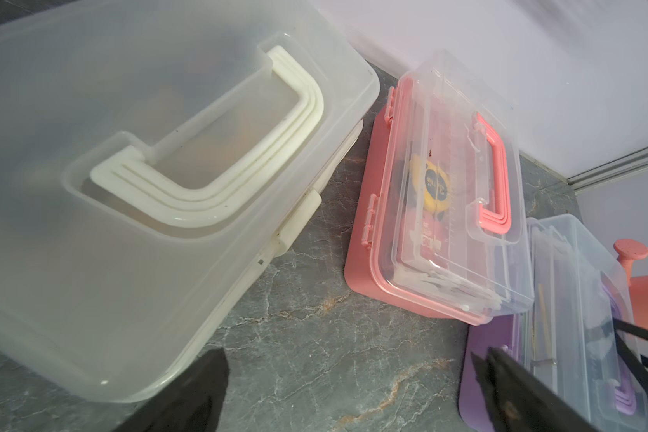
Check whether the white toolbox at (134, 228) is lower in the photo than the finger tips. no
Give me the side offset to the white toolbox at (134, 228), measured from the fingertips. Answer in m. left by 0.094 metres
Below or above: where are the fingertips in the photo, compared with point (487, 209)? below
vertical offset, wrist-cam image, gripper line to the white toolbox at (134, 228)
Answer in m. up by 0.031 metres
